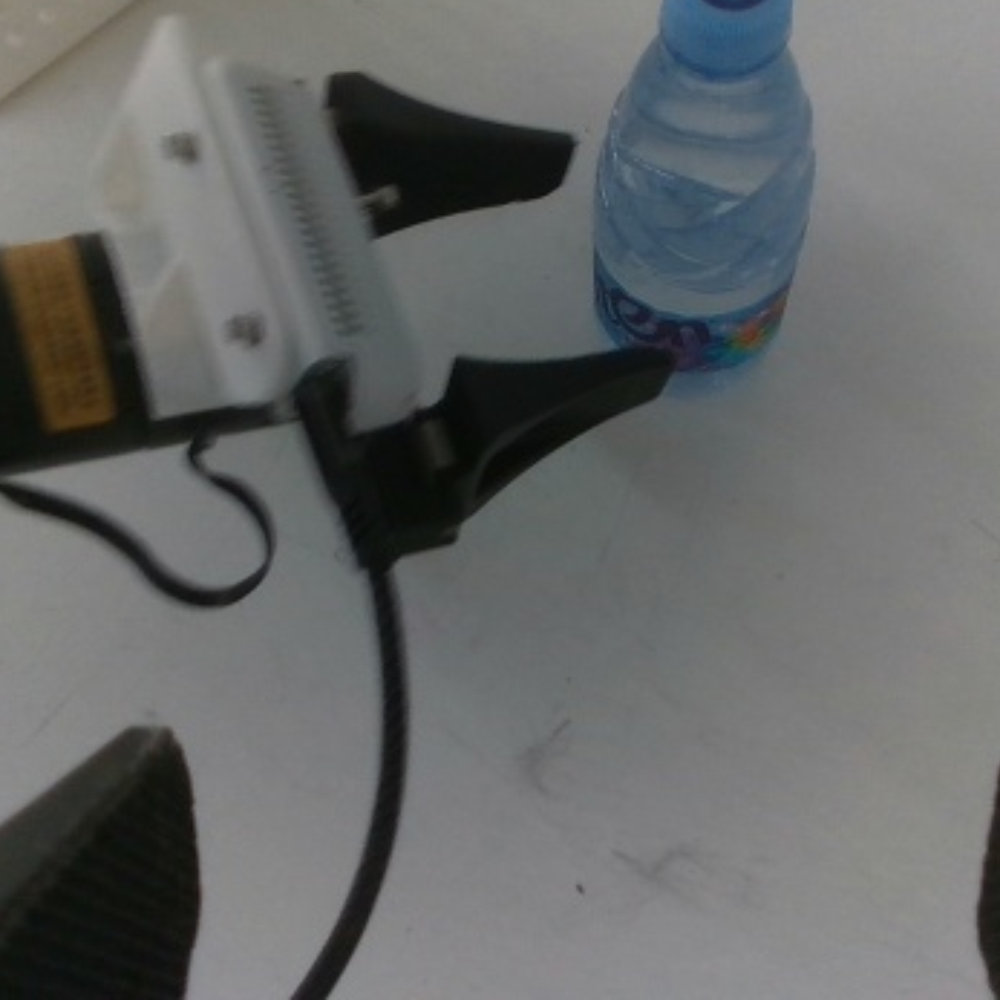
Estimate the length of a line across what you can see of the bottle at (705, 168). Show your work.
True span ≈ 5.8 cm
Endpoints: (597, 168), (814, 168)
Span in the image = 814 - 597 = 217 px
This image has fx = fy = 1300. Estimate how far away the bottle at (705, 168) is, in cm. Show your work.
Depth = focal length * true span / span in the image = 1300 * 5.8 / 217 = 34.7 cm
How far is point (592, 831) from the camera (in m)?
0.386
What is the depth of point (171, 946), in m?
0.112
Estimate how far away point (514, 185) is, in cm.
37.1
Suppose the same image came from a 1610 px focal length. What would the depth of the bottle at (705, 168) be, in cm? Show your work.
Depth = focal length * true span / span in the image = 1610 * 5.8 / 217 = 43.0 cm
